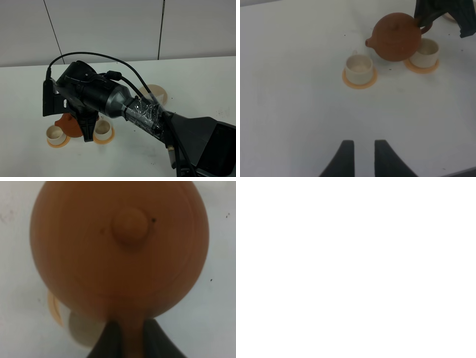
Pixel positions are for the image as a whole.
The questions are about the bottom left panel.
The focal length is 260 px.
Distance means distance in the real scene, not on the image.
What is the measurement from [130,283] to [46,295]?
124mm

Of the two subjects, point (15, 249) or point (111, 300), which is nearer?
point (111, 300)

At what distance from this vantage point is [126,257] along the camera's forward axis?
5.27 inches

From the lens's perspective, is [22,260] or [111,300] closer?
[111,300]

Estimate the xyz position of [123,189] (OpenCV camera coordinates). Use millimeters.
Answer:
(3, -42, 134)

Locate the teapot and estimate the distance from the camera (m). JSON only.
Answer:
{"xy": [119, 240], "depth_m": 0.135}

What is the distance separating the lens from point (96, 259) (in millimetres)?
132

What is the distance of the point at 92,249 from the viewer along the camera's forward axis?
132mm

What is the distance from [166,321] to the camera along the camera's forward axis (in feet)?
0.901

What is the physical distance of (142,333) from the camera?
109 mm

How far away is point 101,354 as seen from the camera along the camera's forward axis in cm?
8.7

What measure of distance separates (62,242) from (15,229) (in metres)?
0.098

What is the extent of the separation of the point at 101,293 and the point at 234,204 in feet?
0.687

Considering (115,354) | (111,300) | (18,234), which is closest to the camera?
(115,354)

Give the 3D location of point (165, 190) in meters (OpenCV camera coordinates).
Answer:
(0.026, -0.043, 0.141)

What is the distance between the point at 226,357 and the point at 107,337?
27.8 centimetres

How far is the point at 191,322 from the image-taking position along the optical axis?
28.8 cm

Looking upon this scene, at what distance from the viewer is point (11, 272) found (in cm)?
21.8
